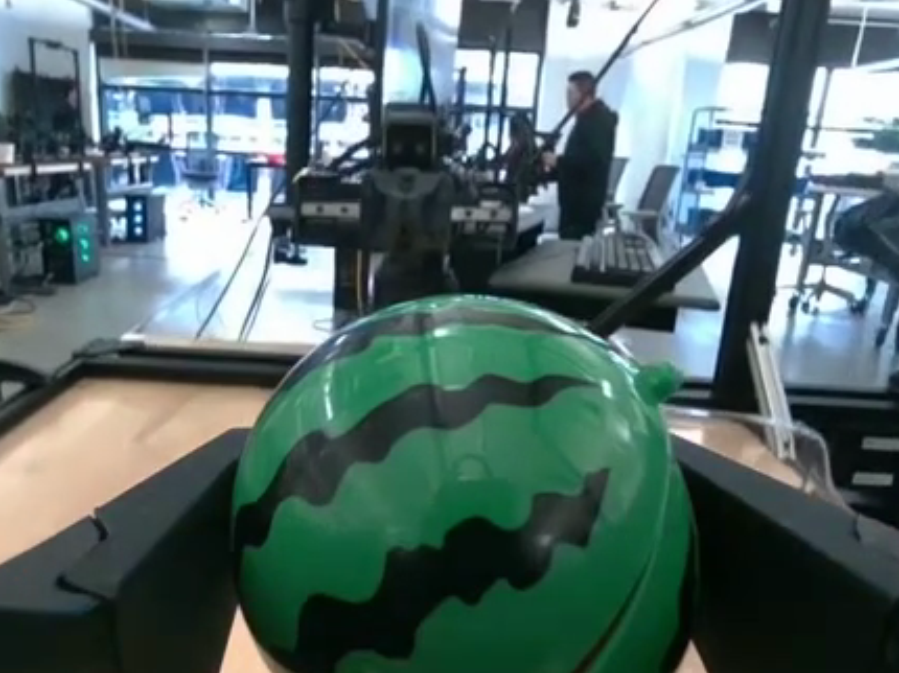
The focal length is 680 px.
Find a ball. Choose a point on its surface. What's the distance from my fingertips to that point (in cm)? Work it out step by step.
Where the fingertips would meet: pixel (459, 467), depth ≈ 11.0 cm
Ball: pixel (467, 565), depth ≈ 6.7 cm
Forward = object depth - fingertip depth = 6.7 - 11.0 = -4.3 cm
Right of the fingertips ≈ -0.3 cm
Down from the fingertips ≈ 0.2 cm
Total distance = sqrt(forward^2 + right^2 + down^2) = sqrt((-4.3)^2 + (-0.3)^2 + 0.2^2) = 4.3 cm
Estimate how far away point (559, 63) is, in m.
4.795
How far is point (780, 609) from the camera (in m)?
0.074
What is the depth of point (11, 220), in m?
3.939
